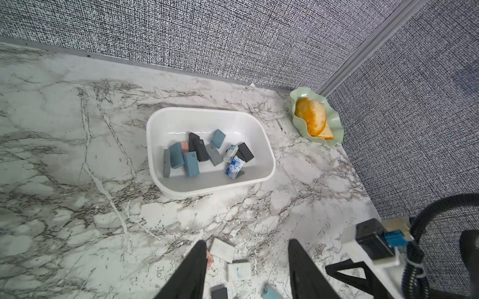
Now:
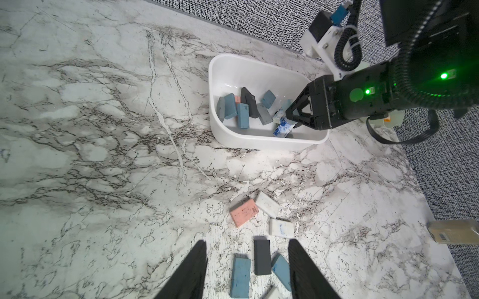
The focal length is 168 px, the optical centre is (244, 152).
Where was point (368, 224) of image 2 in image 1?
[323, 241]
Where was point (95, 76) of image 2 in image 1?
[13, 152]
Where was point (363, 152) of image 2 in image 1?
[314, 170]
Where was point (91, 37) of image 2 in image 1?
[7, 107]
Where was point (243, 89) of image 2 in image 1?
[190, 134]
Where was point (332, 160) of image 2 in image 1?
[285, 185]
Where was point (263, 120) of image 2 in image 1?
[213, 161]
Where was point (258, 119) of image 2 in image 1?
[209, 161]
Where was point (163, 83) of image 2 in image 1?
[100, 144]
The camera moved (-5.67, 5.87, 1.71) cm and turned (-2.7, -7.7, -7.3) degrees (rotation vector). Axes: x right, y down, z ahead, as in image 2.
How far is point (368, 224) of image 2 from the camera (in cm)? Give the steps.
Match in image 1: (323, 241)
Lens distortion: small, but non-square pixels can throw off triangulation
Depth: about 37.1 cm
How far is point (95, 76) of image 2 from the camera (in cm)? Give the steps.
Match in image 1: (13, 152)
Lens distortion: small, but non-square pixels can throw off triangulation
Depth: about 25.8 cm
